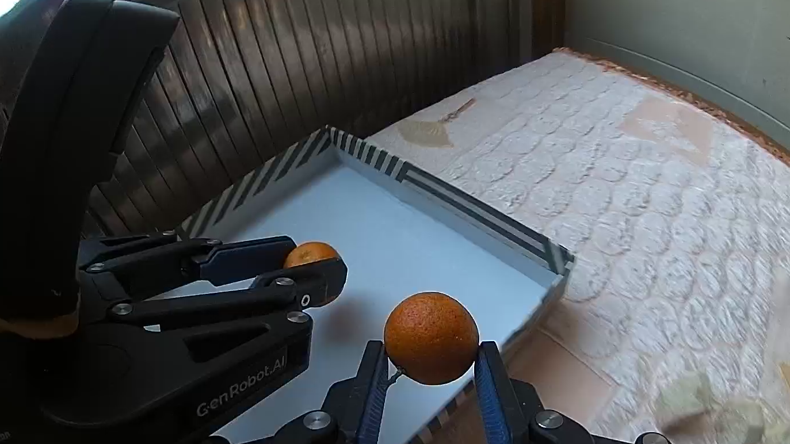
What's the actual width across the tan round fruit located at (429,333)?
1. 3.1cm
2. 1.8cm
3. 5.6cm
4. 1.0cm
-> 1.
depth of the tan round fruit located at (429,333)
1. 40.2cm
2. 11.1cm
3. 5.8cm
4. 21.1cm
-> 2.
